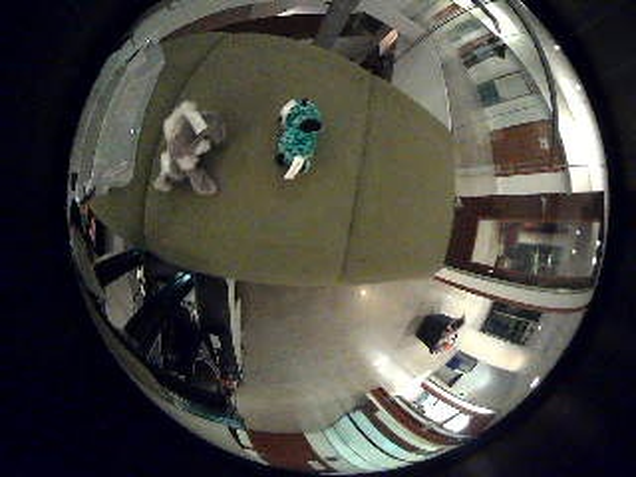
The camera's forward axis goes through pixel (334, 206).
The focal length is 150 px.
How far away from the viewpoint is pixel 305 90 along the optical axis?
1.119ft

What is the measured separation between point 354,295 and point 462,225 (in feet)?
4.500

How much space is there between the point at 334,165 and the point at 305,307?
2.953ft

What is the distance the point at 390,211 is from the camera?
45.3 centimetres

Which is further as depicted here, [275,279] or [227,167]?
[275,279]

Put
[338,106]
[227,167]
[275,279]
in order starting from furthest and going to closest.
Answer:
[338,106] → [275,279] → [227,167]

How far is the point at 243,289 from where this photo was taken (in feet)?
2.255

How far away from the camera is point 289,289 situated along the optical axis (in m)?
0.796

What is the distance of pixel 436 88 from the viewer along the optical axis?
182.9cm

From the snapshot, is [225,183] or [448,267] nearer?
[225,183]

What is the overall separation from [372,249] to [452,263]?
1.564 m

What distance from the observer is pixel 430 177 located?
1.777ft

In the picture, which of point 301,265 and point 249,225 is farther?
point 301,265

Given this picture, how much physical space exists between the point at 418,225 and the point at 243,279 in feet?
1.898

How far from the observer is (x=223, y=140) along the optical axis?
261 millimetres

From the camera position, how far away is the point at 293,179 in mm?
335

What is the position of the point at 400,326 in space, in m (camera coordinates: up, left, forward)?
(-1.269, -0.660, 1.177)

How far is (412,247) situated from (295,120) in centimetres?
53.9

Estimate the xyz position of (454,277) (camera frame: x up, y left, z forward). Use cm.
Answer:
(-81.6, -131.1, 127.1)

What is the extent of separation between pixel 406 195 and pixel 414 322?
1.712 m

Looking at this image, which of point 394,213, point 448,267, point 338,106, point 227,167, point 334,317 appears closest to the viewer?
point 227,167

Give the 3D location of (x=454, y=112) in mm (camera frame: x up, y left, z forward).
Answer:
(1294, -1657, 1514)

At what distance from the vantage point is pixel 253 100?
0.947ft
